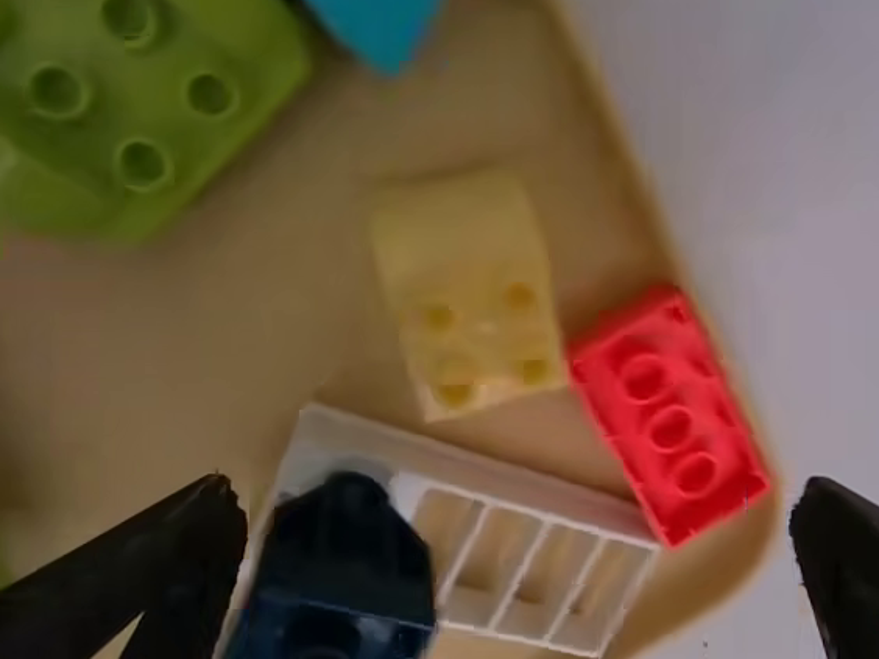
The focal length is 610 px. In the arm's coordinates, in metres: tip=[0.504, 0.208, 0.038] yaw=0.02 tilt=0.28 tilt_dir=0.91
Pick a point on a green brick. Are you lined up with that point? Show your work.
Green brick: at (133, 84)
Going straight down, the gripper lands at: (481, 403)
Error right in the picture ≈ -0.060 m
Error up in the picture ≈ 0.066 m
Picture right, in the arm's axes = (cos(yaw), sin(yaw)) = (cos(0.02), sin(0.02)) = (1.000, 0.020)
Picture up, in the arm's axes = (-sin(yaw), cos(yaw)) = (-0.020, 1.000)
Move = error right × picture right + error up × picture up = -0.060 × (1.000, 0.020) + 0.066 × (-0.020, 1.000) = (-0.061, 0.065) m
New position = tip + move = (0.504, 0.208) + (-0.061, 0.065) = (0.443, 0.273) m
Length of the move = √((-0.061)² + 0.065²) = 0.089 m
Lined up (within 0.02 m)? 0.089 ≥ 0.02, so no
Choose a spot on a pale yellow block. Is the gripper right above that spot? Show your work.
Pale yellow block: at (469, 295)
Going straight down, the gripper lands at: (481, 403)
Error right in the picture ≈ -0.002 m
Error up in the picture ≈ 0.024 m
Picture right, in the arm's axes = (cos(yaw), sin(yaw)) = (cos(0.02), sin(0.02)) = (1.000, 0.020)
Picture up, in the arm's axes = (-sin(yaw), cos(yaw)) = (-0.020, 1.000)
Move = error right × picture right + error up × picture up = -0.002 × (1.000, 0.020) + 0.024 × (-0.020, 1.000) = (-0.002, 0.024) m
New position = tip + move = (0.504, 0.208) + (-0.002, 0.024) = (0.502, 0.232) m
Length of the move = √((-0.002)² + 0.024²) = 0.024 m
Lined up (within 0.02 m)? 0.024 ≥ 0.02, so no
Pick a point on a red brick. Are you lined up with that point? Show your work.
Red brick: at (670, 415)
Going straight down, the gripper lands at: (481, 403)
Error right in the picture ≈ 0.051 m
Error up in the picture ≈ -0.013 m
Picture right, in the arm's axes = (cos(yaw), sin(yaw)) = (cos(0.02), sin(0.02)) = (1.000, 0.020)
Picture up, in the arm's axes = (-sin(yaw), cos(yaw)) = (-0.020, 1.000)
Move = error right × picture right + error up × picture up = 0.051 × (1.000, 0.020) + (-0.013) × (-0.020, 1.000) = (0.051, -0.012) m
New position = tip + move = (0.504, 0.208) + (0.051, -0.012) = (0.555, 0.196) m
Length of the move = √(0.051² + (-0.012)²) = 0.052 m
Lined up (within 0.02 m)? 0.052 ≥ 0.02, so no
